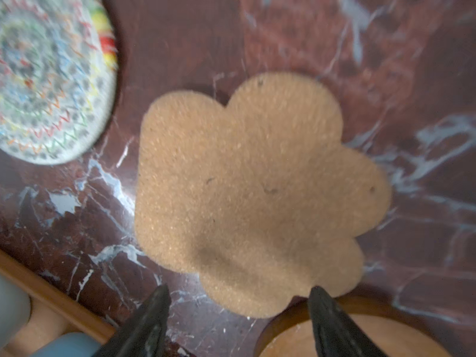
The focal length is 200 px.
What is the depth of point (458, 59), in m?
0.079
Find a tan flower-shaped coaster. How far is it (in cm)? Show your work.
Position in the image: (258, 198)
Edges: (135, 221), (382, 171)
Size in pixels = √((382 - 135)² + (221 - 171)²) = 252 px
True size ≈ 12.4 cm
Distance = focal length · true size / size in pixels = 200 · 12.4 / 252 = 9.8 cm
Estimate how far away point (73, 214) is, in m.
0.126
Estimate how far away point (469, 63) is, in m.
0.079
